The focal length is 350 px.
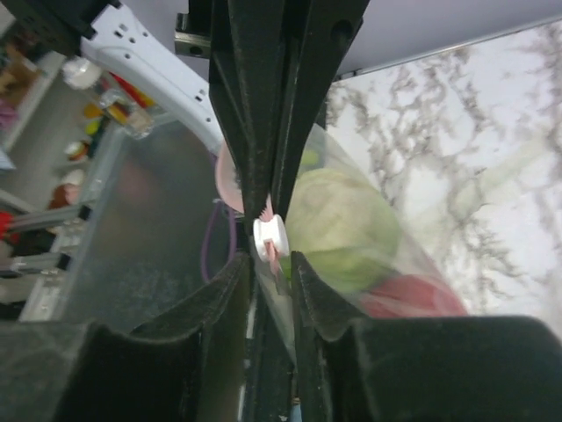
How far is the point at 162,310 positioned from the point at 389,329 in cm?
56.8

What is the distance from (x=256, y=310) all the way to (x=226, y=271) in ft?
1.241

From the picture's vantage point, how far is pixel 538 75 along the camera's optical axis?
0.481 meters

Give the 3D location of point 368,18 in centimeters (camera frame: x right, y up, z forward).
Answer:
(14.8, 33.8, 59.5)

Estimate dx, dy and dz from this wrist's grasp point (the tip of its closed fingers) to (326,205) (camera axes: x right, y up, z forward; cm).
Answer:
(3.5, 2.5, 8.4)

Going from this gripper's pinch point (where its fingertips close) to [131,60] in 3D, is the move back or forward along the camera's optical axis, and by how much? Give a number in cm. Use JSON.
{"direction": "forward", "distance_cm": 22.9}

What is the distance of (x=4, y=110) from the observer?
1.730 meters

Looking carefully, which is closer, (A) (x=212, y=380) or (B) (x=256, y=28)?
(A) (x=212, y=380)

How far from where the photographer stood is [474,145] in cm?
46.8

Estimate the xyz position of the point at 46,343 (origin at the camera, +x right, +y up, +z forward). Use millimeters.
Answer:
(-23, -12, 33)

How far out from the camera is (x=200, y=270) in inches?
21.78

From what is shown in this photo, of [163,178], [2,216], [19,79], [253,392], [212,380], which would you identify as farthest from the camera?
[19,79]

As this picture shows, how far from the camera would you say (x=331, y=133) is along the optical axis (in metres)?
0.588

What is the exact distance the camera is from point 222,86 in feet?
0.535

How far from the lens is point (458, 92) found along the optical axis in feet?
1.711

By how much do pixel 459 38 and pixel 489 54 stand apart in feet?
0.299

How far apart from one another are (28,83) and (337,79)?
200.1cm

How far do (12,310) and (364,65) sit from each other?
1064 millimetres

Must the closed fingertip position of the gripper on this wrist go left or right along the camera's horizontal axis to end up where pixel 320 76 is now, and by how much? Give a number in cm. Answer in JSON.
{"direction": "right", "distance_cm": 1.9}

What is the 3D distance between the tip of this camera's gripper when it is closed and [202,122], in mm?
320

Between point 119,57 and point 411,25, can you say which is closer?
point 119,57

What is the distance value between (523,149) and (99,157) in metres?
0.879

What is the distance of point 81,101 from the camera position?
8.016ft

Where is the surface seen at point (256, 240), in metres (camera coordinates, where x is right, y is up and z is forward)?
(-0.011, -0.011, 0.139)

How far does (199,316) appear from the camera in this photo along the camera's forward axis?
0.261 feet

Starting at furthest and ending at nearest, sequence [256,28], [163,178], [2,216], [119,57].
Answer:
[2,216] > [163,178] > [119,57] > [256,28]

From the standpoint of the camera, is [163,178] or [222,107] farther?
[163,178]
